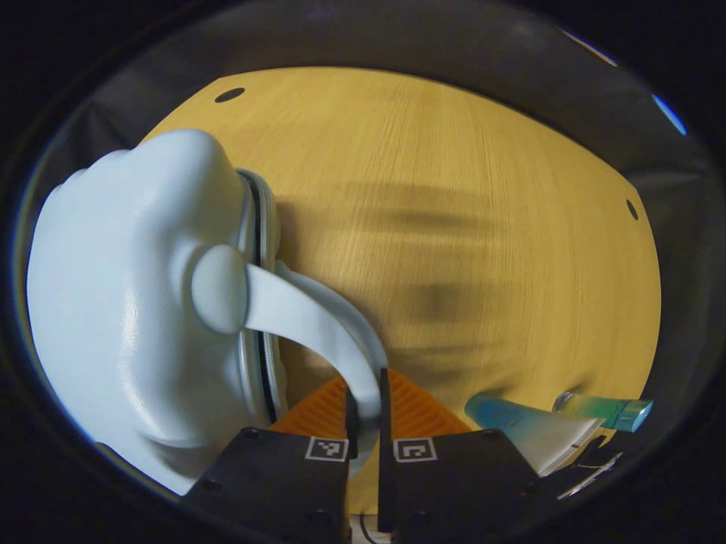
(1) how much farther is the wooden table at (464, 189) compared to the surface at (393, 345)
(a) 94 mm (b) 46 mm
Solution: b
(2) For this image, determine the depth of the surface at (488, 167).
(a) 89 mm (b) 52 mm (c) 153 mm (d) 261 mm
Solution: d
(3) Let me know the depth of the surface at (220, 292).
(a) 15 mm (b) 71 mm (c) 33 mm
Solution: b
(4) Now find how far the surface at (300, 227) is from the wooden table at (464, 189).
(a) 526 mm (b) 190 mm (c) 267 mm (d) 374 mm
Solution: b
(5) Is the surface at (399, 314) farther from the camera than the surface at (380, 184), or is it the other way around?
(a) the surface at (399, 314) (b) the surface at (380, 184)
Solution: b
